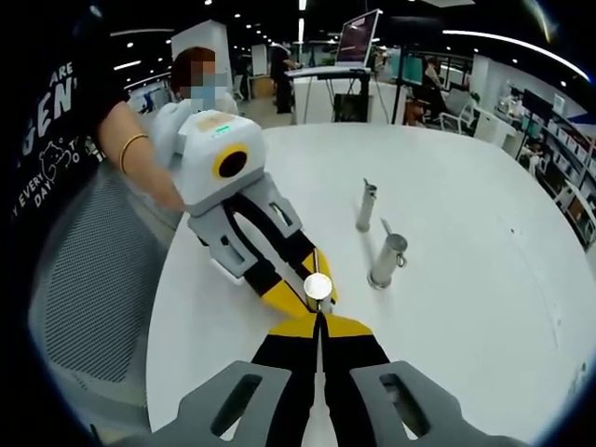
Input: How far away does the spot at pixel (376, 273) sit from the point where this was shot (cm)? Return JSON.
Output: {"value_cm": 17.8}
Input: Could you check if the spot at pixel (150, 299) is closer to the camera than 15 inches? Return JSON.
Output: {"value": true}
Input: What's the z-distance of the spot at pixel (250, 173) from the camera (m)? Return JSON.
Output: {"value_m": 0.146}
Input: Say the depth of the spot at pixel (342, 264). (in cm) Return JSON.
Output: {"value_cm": 21.1}
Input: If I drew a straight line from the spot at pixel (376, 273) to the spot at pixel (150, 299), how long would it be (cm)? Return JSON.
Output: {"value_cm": 32.3}
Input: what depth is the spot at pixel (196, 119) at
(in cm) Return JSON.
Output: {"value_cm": 10.3}
